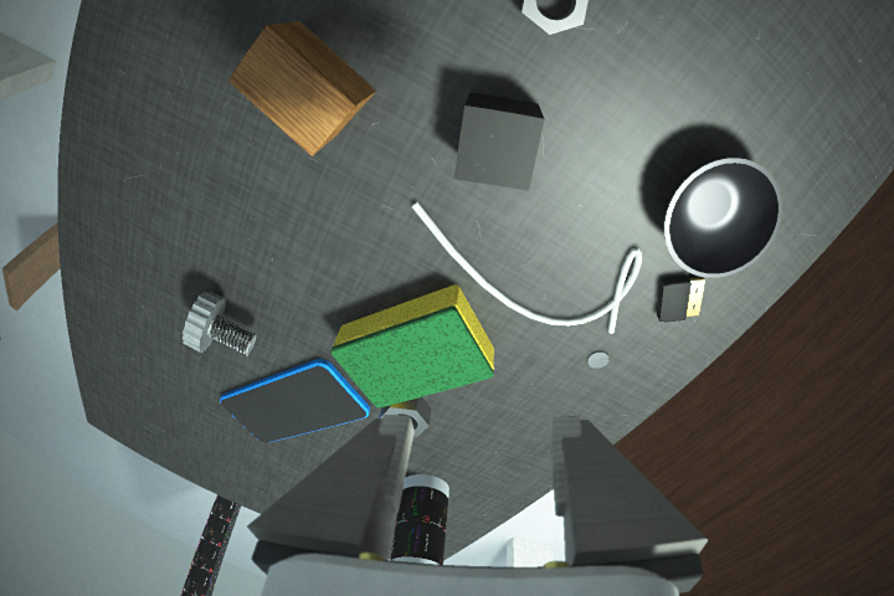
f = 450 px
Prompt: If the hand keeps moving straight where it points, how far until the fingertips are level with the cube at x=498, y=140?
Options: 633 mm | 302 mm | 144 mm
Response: 144 mm

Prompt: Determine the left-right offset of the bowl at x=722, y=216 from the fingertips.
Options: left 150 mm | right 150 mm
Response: right 150 mm

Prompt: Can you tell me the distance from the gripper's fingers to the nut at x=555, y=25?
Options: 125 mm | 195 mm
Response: 195 mm

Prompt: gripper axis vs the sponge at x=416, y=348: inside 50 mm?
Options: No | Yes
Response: No

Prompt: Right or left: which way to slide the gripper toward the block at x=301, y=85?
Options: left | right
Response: left

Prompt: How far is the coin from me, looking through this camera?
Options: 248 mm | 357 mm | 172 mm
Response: 357 mm

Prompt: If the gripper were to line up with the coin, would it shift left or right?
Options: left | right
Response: right

